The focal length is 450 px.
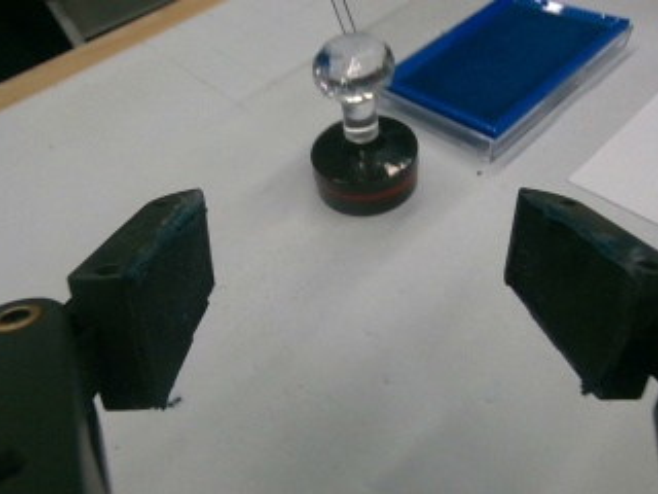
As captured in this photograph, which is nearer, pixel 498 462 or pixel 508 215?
pixel 498 462

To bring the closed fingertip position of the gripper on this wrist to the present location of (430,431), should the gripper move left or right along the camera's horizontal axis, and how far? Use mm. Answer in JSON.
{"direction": "right", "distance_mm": 28}

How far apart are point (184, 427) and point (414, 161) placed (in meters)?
0.15

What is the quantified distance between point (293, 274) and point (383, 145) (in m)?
0.07

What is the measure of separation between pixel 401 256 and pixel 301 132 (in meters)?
0.11

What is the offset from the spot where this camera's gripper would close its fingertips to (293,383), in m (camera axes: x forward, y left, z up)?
(0.064, 0.021, -0.057)

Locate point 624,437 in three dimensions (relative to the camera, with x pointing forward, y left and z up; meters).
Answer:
(0.143, -0.097, -0.062)

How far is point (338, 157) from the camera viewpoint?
0.706 feet

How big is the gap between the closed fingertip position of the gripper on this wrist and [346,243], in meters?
0.10

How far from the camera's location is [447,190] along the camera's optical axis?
221 mm

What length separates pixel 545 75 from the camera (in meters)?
0.24

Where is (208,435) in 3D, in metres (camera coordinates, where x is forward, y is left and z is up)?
(0.164, 0.044, -0.069)

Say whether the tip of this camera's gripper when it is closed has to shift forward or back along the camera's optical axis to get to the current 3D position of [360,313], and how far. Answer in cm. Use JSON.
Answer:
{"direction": "forward", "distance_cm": 7.8}

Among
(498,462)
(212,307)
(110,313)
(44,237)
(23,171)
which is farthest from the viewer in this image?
(23,171)

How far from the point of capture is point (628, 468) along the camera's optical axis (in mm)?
138

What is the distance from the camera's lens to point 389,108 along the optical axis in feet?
0.86

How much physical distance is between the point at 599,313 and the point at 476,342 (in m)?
0.09

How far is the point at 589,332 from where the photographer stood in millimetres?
84

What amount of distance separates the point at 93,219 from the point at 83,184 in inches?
1.34

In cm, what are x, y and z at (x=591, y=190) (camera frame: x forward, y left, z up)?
(20.7, -12.4, 2.7)

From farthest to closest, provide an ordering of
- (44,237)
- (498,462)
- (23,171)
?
(23,171), (44,237), (498,462)

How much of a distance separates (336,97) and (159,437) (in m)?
0.15

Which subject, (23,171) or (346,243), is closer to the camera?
(346,243)

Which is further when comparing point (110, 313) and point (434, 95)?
point (434, 95)

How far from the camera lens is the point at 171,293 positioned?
88 mm

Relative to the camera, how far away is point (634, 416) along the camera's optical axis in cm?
14.7

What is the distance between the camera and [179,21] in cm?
39.0
